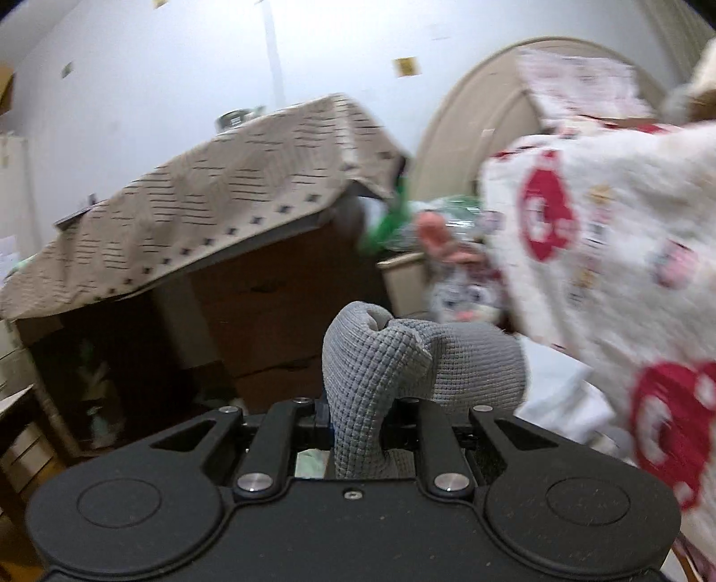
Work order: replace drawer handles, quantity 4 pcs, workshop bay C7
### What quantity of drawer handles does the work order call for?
4 pcs

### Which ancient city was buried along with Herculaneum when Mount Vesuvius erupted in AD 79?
The Roman city of Pompeii was buried in that eruption.

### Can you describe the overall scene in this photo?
A black gripper holds a bunched piece of grey textured fabric in what looks like a bedroom. Behind it are a dark brown desk draped with a patterned beige cloth and a bed covered in white bedding with red and pink designs. The walls are pale and the view is tilted.

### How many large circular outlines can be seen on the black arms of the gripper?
There are two large circular outlines, one on each side.

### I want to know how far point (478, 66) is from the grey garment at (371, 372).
51.5 in

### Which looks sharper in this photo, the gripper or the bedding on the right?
The gripper

